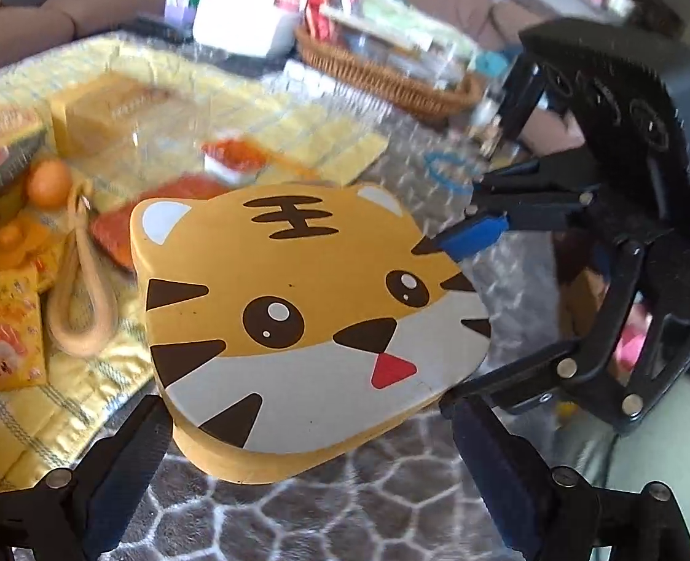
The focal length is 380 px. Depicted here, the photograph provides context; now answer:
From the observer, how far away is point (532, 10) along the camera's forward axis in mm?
1359

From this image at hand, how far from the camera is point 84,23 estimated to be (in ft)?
2.44

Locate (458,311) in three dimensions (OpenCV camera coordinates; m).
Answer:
(0.049, 0.013, 0.158)

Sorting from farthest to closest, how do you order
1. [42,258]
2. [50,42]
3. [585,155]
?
[50,42], [42,258], [585,155]

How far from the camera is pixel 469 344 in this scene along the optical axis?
0.15 metres

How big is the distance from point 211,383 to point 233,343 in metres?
0.02

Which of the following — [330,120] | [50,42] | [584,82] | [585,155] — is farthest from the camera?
[50,42]

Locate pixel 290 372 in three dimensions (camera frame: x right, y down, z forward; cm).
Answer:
(-1.7, 2.9, 11.4)

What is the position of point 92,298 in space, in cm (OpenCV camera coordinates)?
(-14.1, 0.9, 17.8)

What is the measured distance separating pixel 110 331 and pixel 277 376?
0.403 feet

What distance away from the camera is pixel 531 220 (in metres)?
0.17

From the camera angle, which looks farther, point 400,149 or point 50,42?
point 50,42

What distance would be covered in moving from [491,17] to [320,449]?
195.5 cm

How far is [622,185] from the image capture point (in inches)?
4.60

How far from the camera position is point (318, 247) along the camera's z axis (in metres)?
0.15

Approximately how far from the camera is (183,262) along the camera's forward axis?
126 millimetres

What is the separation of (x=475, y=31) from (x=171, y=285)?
1873mm

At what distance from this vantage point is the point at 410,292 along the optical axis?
6.13 inches

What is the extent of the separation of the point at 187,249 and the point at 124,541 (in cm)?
13.5

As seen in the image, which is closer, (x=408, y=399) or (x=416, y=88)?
(x=408, y=399)

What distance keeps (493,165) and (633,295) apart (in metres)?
0.50

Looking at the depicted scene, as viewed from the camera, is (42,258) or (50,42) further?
(50,42)

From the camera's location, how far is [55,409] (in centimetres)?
14.0
